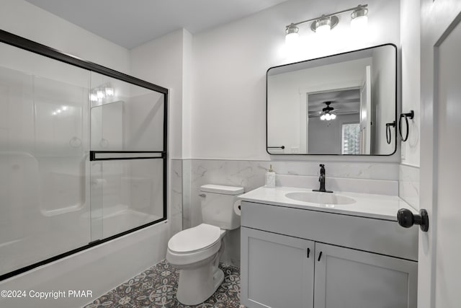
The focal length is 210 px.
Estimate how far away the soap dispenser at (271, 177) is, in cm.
176.9
